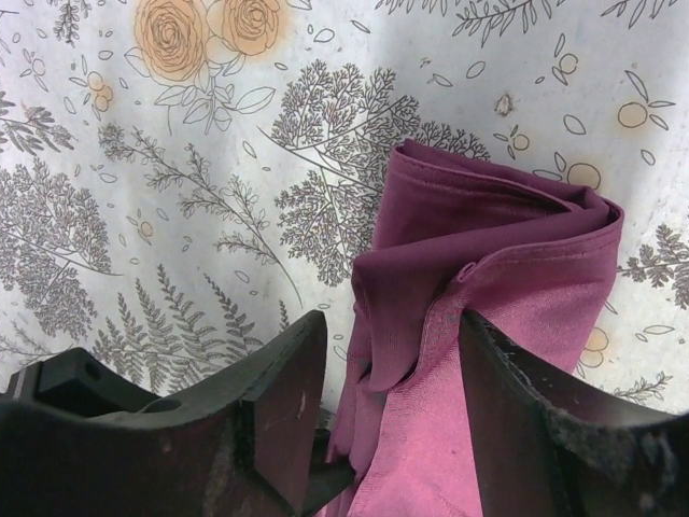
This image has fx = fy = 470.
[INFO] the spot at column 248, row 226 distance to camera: 21.7 cm
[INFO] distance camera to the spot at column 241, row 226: 21.8 cm
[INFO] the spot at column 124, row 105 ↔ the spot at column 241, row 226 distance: 8.1 cm
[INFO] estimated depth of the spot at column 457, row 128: 16.6 cm
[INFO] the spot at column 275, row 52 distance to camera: 18.9 cm
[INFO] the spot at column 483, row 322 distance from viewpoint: 12.6 cm
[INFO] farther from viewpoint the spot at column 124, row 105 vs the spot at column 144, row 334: The spot at column 144, row 334
